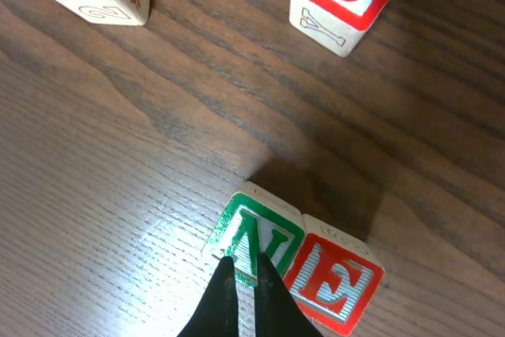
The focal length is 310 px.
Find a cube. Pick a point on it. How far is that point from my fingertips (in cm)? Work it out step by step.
Where the fingertips would meet: pixel (235, 281), depth: about 9.5 cm
Cube: pixel (335, 274), depth: about 10.8 cm
Forward = object depth - fingertip depth = 10.8 - 9.5 = 1.3 cm
Right of the fingertips: about 3.5 cm
Down from the fingertips: about 0.3 cm
Straight-line distance = sqrt(forward^2 + right^2 + down^2) = sqrt(1.3^2 + 3.5^2 + 0.3^2) = 3.7 cm
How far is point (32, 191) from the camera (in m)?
0.157
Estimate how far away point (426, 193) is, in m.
0.129
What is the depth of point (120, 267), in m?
0.153
